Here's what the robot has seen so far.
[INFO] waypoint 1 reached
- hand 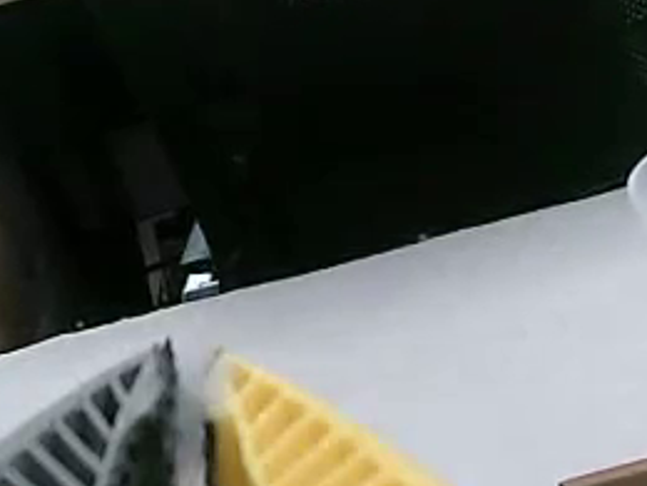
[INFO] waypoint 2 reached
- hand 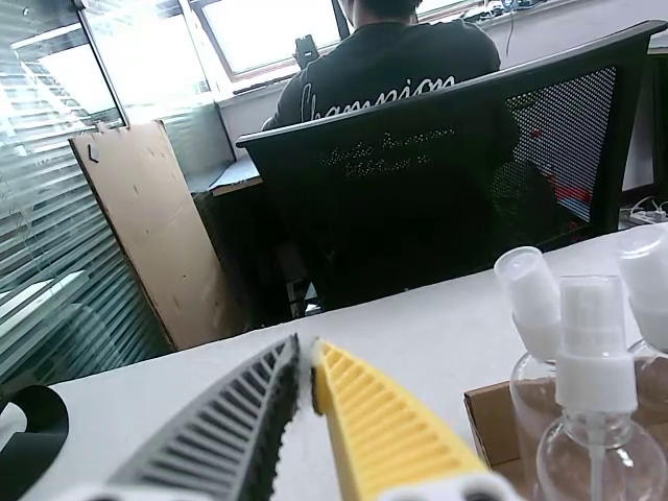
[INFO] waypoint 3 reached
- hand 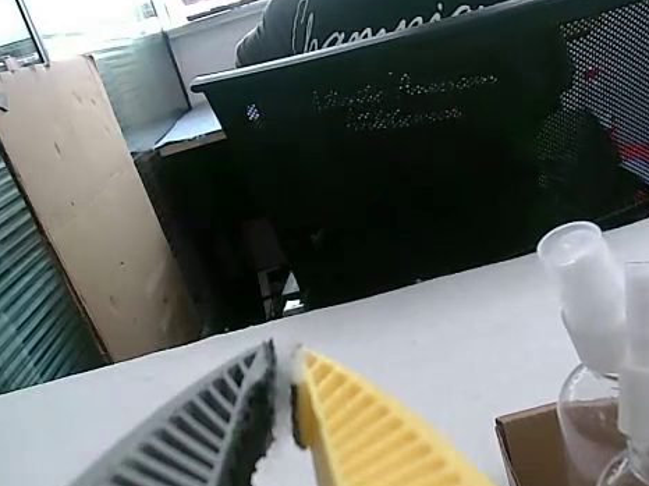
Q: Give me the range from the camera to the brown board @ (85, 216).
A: The depth is 113 centimeters.
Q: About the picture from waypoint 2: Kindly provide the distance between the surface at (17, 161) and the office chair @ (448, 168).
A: ~82 centimeters
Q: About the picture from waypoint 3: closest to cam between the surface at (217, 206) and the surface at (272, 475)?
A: the surface at (272, 475)
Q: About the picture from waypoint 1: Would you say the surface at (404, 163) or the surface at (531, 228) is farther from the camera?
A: It would be the surface at (404, 163).
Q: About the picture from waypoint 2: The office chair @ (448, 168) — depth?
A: Estimated at 56 centimeters.
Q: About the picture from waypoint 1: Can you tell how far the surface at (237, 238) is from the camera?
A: I'd say 73 centimeters.
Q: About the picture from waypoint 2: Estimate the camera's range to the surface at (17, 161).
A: Depth: 90 centimeters.
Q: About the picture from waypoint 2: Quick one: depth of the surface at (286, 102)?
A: It's 87 centimeters away.
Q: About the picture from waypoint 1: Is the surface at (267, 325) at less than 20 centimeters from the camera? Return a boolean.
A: False
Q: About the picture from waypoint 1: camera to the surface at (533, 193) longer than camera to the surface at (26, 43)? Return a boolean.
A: False
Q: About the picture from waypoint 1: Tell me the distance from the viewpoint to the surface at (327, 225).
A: 71 centimeters from the camera.
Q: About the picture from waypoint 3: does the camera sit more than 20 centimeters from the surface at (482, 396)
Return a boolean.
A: True
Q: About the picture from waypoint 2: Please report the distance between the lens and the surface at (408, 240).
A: Estimated at 64 centimeters.
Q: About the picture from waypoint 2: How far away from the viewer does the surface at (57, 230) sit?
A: Approximately 97 centimeters.
